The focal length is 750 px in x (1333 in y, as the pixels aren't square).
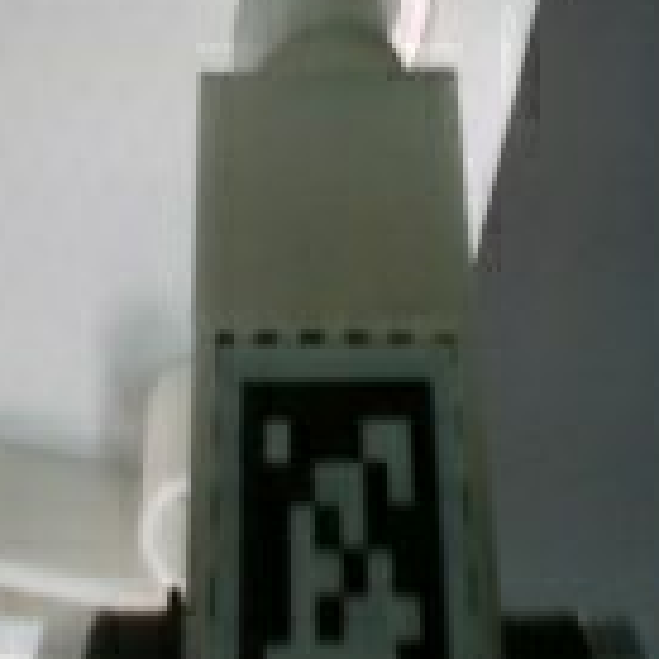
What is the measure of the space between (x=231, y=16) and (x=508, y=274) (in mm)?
98

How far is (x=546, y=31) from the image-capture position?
19.7cm

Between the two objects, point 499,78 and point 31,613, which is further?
point 31,613

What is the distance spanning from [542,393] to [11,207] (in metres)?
0.17

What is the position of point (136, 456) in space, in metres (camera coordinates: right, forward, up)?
(-0.062, 0.239, -0.023)

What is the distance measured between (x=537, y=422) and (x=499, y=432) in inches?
0.51

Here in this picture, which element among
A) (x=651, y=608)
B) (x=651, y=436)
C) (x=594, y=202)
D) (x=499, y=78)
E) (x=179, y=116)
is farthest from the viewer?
(x=651, y=608)

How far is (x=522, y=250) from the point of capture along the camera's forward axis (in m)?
0.23

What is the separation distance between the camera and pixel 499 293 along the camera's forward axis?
233 millimetres

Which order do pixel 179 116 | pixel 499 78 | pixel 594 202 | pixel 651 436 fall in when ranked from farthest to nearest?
pixel 651 436 > pixel 594 202 > pixel 179 116 > pixel 499 78

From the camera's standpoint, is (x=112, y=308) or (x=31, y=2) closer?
(x=31, y=2)

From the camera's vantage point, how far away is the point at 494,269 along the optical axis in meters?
0.23

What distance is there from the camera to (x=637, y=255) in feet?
0.77

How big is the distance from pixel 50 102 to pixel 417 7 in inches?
3.71

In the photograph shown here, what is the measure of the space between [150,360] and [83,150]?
46 mm

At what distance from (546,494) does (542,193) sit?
8.1 cm

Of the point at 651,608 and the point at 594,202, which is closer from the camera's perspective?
the point at 594,202

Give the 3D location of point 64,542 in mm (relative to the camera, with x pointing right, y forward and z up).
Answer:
(-80, 224, -36)

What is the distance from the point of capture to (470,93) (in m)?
0.17

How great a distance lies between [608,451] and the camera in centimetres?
27.1

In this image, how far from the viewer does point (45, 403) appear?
0.23 metres

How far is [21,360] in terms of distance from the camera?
220mm

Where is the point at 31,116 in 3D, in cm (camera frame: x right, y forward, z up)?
(-7.6, 18.7, 3.0)
